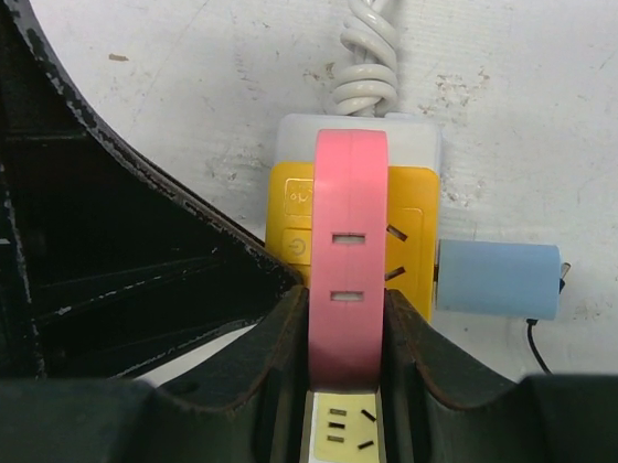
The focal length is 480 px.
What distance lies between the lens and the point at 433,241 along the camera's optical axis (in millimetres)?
156

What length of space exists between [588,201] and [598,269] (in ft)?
0.111

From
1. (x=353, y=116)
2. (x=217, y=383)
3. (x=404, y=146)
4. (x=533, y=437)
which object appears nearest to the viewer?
(x=533, y=437)

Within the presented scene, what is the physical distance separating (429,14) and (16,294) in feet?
0.741

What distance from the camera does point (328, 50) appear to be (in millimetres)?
258

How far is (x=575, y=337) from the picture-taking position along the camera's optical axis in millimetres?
222

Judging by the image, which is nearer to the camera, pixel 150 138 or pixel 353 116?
pixel 353 116

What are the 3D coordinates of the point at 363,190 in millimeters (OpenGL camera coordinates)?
(12, 9, -107)

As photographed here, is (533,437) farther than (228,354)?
No

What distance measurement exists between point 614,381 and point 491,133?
224 mm

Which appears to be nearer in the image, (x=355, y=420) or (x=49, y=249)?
(x=49, y=249)

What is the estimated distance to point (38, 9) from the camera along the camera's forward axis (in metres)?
0.303

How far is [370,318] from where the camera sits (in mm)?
109

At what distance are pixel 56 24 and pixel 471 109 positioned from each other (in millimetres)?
248

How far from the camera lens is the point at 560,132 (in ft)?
0.745

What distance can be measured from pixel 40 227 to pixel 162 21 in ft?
0.682

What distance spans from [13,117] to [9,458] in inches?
3.53

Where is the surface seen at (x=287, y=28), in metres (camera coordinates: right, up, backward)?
(-0.011, 0.111, -0.264)

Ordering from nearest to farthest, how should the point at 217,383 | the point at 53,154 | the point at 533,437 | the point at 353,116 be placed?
1. the point at 533,437
2. the point at 217,383
3. the point at 53,154
4. the point at 353,116

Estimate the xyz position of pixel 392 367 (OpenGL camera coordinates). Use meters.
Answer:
(0.017, -0.028, -0.097)

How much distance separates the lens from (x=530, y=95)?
231 millimetres

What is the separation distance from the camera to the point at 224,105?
27.1 cm

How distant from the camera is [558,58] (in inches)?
8.99
